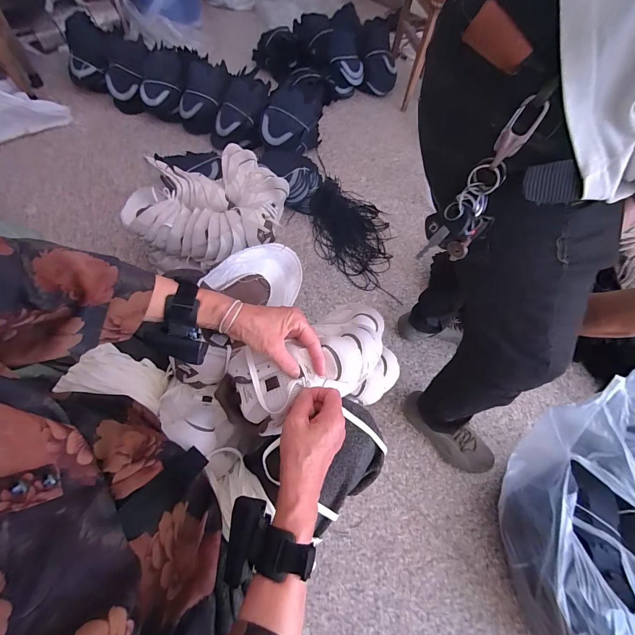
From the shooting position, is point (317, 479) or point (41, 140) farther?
point (41, 140)

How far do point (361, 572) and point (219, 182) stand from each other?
3.680 ft

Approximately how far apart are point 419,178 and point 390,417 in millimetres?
1025

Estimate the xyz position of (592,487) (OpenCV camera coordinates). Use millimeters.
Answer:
(627, 388, 745)

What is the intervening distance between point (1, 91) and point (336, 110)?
4.581 feet

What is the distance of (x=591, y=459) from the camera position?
0.76 m

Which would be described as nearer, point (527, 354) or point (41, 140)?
point (527, 354)

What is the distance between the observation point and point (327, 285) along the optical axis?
1.10 m

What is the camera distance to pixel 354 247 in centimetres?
117.3

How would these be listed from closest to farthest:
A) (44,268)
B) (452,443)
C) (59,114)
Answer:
1. (44,268)
2. (452,443)
3. (59,114)

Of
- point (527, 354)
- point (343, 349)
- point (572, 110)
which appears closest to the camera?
point (572, 110)

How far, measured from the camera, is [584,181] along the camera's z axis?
279 millimetres

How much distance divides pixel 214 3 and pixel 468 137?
2.52m

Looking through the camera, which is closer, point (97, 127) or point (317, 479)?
point (317, 479)

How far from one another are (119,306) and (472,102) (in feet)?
1.31

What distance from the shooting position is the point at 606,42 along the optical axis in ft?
0.78

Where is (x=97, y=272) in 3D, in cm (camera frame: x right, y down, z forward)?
(-22.5, -4.7, 30.9)

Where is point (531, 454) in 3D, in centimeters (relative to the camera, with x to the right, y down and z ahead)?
(49.8, 32.0, 75.6)

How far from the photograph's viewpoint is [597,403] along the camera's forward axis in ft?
2.00

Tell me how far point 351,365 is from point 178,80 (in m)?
1.54

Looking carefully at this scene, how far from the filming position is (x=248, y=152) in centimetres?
96.9

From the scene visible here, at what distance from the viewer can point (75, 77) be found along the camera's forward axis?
4.687 feet

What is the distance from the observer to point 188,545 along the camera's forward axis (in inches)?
13.50
